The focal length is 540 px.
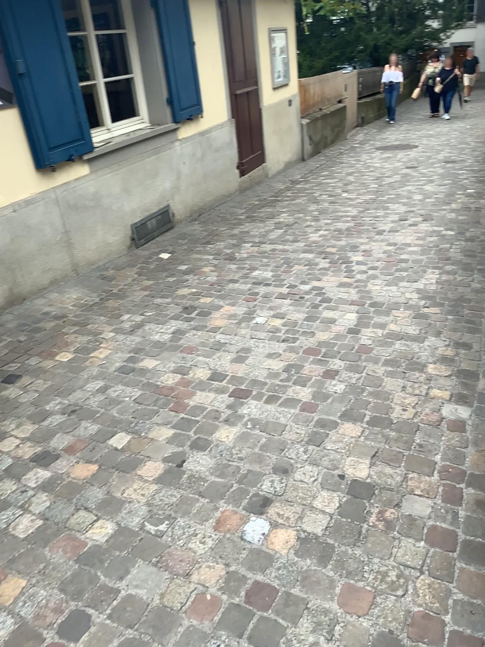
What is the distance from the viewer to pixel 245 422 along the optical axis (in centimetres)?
232

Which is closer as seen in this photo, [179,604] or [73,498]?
[179,604]

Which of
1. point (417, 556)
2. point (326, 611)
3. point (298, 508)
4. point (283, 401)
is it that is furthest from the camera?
point (283, 401)

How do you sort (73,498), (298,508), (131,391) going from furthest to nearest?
(131,391) → (73,498) → (298,508)

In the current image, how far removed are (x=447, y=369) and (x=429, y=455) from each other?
69cm

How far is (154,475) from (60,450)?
47cm

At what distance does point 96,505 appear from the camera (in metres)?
1.93

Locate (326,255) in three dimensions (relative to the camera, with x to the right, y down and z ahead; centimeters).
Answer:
(68, -49, 433)

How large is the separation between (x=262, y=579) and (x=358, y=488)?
19.6 inches

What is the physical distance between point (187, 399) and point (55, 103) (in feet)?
7.93

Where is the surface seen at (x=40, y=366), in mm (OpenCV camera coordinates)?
(-1098, 273, 2938)

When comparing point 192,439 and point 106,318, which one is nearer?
point 192,439

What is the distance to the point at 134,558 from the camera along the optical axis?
1.69 meters

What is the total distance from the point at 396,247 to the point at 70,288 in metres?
2.59

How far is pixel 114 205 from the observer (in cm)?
459

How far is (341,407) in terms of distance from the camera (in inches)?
92.9

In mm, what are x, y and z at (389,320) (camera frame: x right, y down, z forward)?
(854, 26, 3111)

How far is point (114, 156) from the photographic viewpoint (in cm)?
452

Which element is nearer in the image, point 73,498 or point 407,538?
point 407,538

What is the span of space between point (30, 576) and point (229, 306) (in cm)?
212

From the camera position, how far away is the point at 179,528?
180 centimetres

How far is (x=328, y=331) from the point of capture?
3047mm

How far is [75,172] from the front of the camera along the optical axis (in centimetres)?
418
